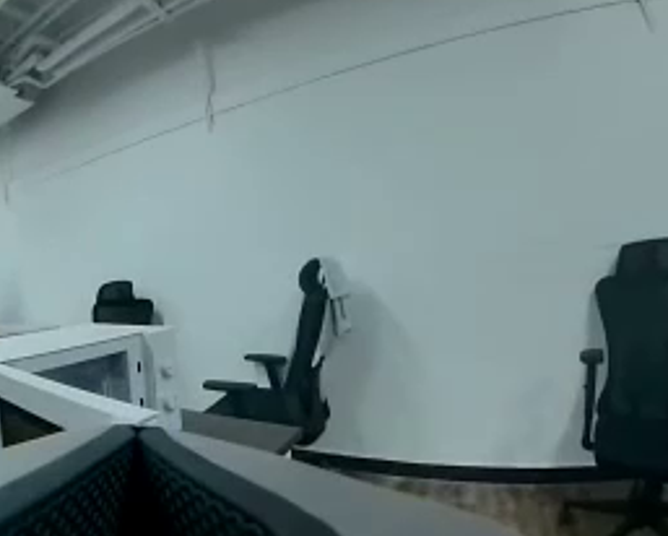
[request] Let me know the depth of the surface at (63,274).
[reply] 2.83 metres
[request] Camera-to-surface at (58,290) range?
[reply] 2.85 metres
[request] camera to the surface at (227,66) distance pls
[reply] 2.34 metres
[request] Find the distance between the surface at (362,157) and the surface at (372,399).
[reply] 1.26 metres
[request] Estimate the camera's range to the surface at (372,399).
[reply] 2.18 metres
